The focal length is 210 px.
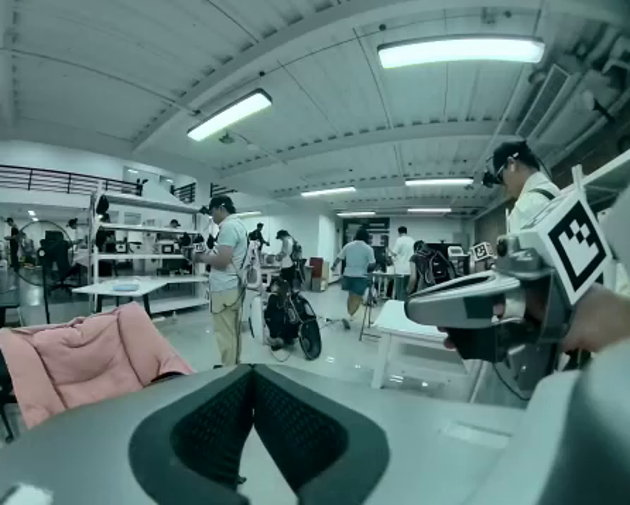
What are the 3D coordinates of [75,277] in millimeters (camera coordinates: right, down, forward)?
(-3715, 371, 2006)

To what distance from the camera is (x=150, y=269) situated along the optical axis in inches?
140.43

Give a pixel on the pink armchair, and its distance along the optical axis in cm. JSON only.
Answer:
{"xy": [78, 361], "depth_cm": 40.0}

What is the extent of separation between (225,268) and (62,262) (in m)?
2.964

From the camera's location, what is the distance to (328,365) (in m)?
2.139

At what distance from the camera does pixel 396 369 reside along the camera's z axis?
1152mm

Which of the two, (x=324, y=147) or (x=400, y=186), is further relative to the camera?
(x=400, y=186)

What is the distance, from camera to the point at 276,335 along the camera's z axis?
8.069ft

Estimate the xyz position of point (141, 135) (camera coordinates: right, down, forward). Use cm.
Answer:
(-241.0, -182.1, 224.7)

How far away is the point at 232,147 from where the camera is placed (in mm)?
3255

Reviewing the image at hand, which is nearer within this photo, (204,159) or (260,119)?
(260,119)

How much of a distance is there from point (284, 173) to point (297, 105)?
2186mm

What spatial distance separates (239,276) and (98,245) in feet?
6.686

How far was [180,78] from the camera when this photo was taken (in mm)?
1562

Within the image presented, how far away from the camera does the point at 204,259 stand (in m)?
1.356

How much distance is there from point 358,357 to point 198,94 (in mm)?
3371

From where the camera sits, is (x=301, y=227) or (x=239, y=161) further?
(x=301, y=227)

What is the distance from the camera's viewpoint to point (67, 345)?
38.1 centimetres
